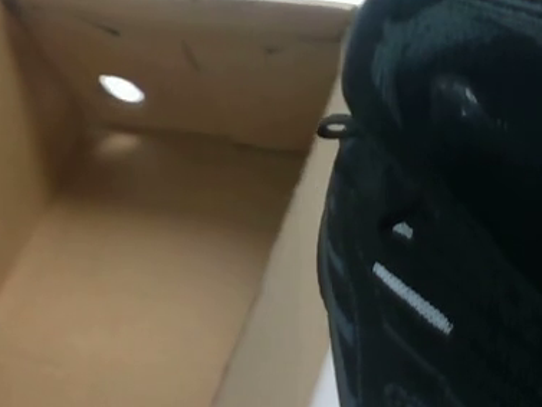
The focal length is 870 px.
How far is pixel column 51, row 74 from me, looking through this camera? Measure in cm. Tell me briefly. -> It's roughly 52.9 centimeters from the lens.
Let me know the depth of pixel column 193, row 216. Measure in cm. Tell me briefly. -> 51.7 centimeters or so.
What distance is pixel column 304, row 143 from the camera at? Measure in cm. Tell me briefly. -> 51.1 centimeters from the camera.
What's the depth of pixel column 237, row 197 in this frame? Measure in cm. Tell me briefly. -> About 51.8 centimeters.
camera to pixel column 102, row 335 distance pls
Measure in cm. Tell me briefly. -> I'd say 48.5 centimeters.
How far away from the viewer does pixel column 23, row 28 sit? Measure in cm. Tell me briefly. -> It's roughly 50.4 centimeters from the lens.
Give me the range from the camera to pixel column 312, row 127. Measure in cm. Tell me briefly. -> Around 49.3 centimeters.
